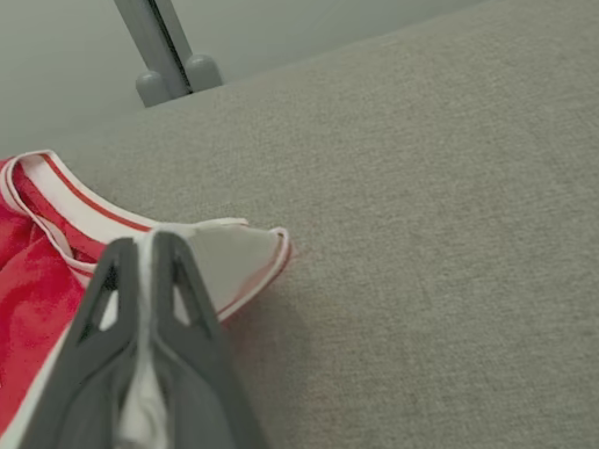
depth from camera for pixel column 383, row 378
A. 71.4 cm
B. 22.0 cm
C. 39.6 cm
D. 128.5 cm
B. 22.0 cm
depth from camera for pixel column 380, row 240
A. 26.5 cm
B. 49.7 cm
A. 26.5 cm
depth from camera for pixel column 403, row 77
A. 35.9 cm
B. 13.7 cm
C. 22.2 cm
A. 35.9 cm
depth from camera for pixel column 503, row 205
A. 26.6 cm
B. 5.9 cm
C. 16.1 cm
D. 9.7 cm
A. 26.6 cm
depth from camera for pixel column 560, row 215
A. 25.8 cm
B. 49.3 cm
A. 25.8 cm
